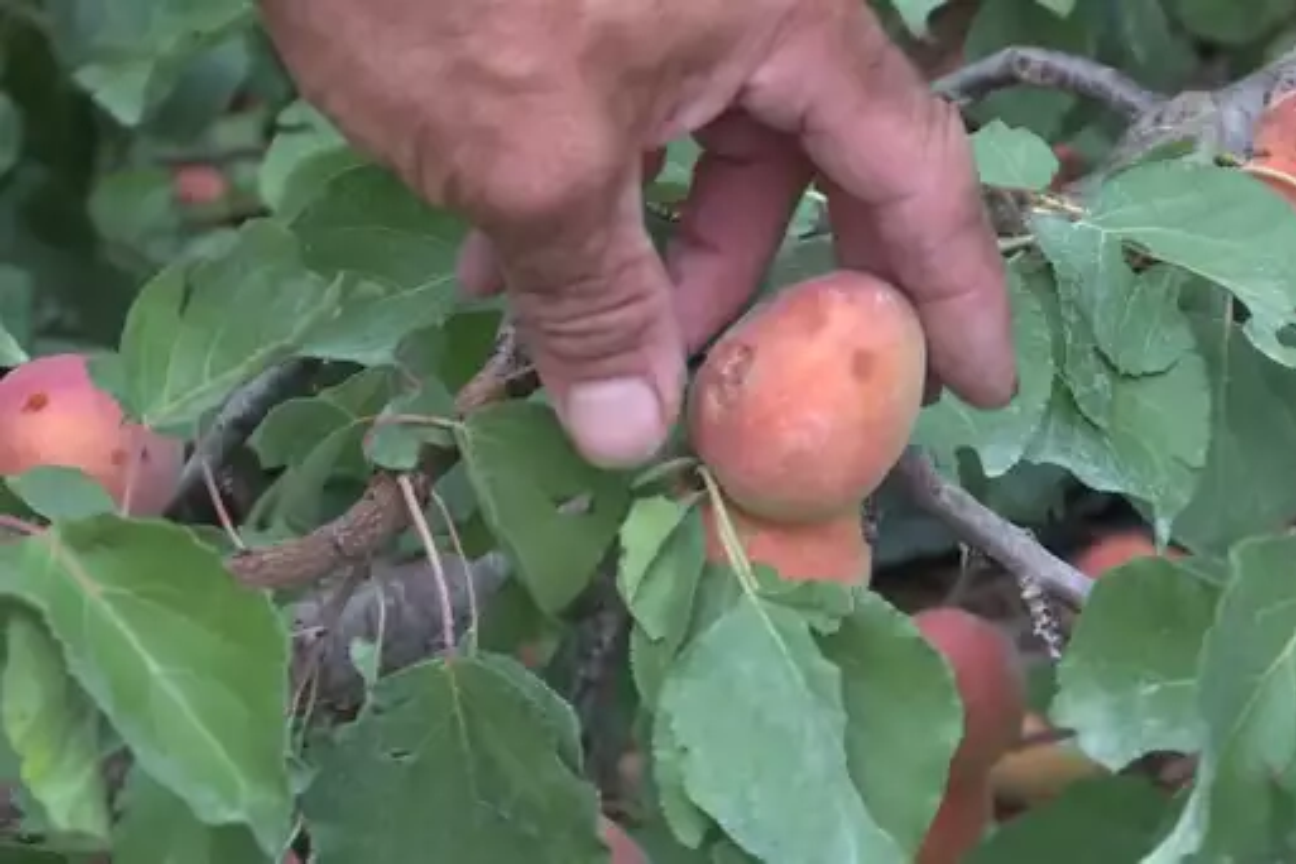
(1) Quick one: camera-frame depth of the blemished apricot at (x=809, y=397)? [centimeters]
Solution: 53.5
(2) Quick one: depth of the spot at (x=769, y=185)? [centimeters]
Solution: 57.2
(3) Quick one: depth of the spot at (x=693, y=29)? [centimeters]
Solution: 52.3
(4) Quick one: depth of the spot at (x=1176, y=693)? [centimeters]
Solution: 53.9
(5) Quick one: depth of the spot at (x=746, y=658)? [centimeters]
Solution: 52.5
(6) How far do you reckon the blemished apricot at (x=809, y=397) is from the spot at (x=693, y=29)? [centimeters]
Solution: 7.0
